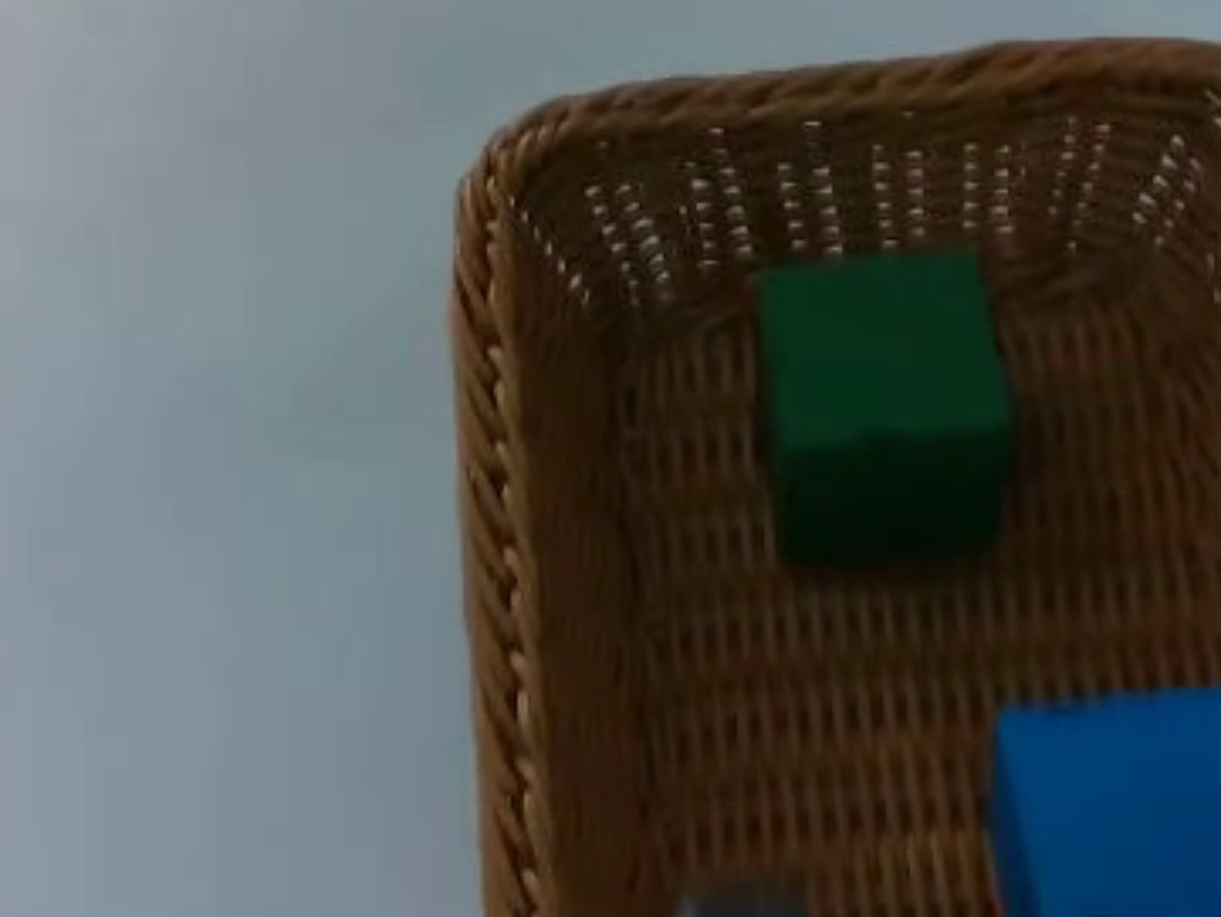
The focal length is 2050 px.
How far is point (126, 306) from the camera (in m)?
0.535
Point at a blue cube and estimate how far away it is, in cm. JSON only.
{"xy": [1155, 861], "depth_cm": 37.0}
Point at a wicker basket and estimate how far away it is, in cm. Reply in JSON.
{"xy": [519, 624], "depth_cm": 40.5}
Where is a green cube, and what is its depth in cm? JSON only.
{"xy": [884, 407], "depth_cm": 42.9}
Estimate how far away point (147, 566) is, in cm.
49.1
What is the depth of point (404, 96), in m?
0.570
